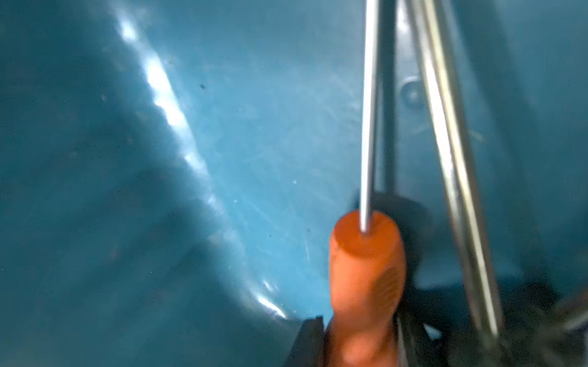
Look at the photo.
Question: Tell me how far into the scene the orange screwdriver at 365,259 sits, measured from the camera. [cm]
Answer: 7.6

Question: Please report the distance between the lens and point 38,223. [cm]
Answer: 8.7

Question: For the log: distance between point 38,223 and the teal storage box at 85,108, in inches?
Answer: 1.0

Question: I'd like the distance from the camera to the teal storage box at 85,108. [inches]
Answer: 3.3

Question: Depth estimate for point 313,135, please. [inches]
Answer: 3.0

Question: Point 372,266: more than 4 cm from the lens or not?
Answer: Yes.

